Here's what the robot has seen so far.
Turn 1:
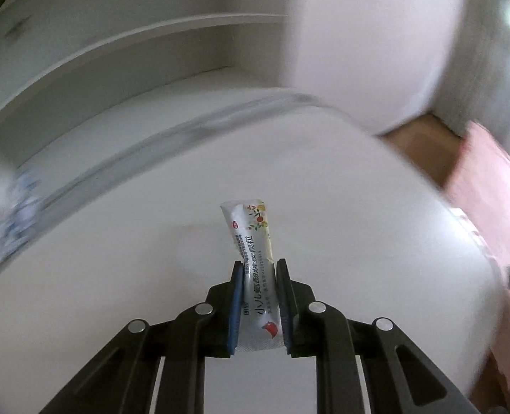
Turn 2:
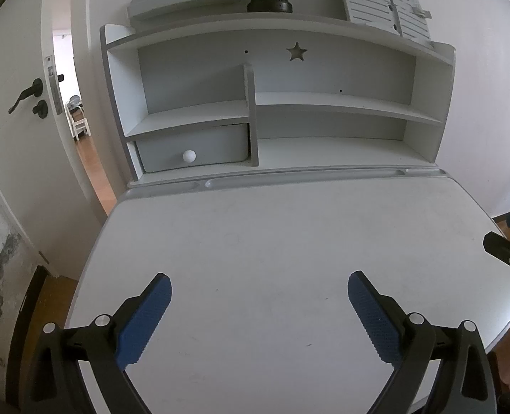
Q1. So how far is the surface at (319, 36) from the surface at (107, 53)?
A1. Estimated: 17.0 in.

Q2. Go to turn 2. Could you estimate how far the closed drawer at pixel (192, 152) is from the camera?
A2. Around 15.4 in.

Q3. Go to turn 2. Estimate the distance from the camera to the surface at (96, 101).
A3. The surface at (96, 101) sits about 16.5 in away.

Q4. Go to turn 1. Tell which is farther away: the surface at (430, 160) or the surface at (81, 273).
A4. The surface at (430, 160).

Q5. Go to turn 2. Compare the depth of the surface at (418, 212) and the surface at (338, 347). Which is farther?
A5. I think the surface at (418, 212).

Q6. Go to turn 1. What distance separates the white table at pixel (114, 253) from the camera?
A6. Around 5.6 in.

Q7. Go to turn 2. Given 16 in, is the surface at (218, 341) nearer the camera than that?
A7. Yes

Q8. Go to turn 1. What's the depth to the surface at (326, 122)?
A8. Roughly 10.0 in.

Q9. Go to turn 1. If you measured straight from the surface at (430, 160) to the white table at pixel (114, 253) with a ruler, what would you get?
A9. Just about 76.8 in.

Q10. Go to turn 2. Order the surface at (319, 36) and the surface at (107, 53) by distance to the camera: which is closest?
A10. The surface at (107, 53), by the look of it.

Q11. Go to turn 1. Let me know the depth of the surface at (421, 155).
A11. It's about 52.1 in away.

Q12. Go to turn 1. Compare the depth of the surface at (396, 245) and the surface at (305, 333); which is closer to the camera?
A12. The surface at (305, 333).

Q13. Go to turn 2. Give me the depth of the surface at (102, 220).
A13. That's 21.5 in.

